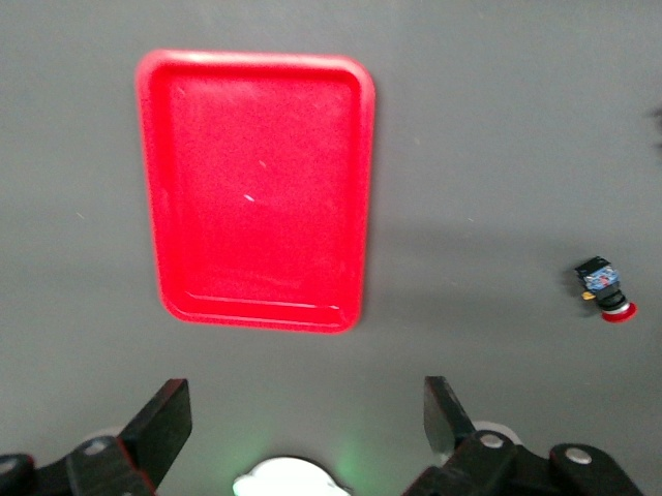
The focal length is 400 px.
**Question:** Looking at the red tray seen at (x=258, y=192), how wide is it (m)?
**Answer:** The red tray seen at (x=258, y=192): about 0.269 m.

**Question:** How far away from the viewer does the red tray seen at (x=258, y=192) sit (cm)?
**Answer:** The depth is 50.1 cm.

